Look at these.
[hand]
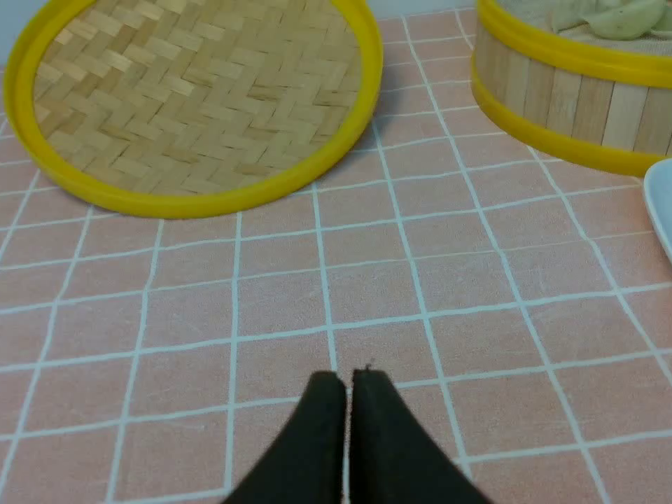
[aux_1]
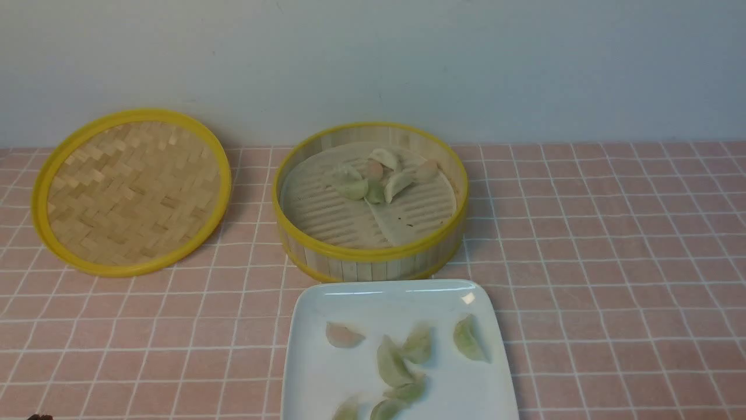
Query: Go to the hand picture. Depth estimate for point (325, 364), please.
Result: 292 mm
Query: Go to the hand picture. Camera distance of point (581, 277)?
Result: 331 mm
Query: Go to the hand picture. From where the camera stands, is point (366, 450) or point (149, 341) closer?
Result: point (366, 450)
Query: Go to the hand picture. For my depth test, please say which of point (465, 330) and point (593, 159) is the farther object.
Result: point (593, 159)
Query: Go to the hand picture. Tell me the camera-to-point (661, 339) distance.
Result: 298 mm
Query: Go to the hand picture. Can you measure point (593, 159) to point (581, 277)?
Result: 102 mm
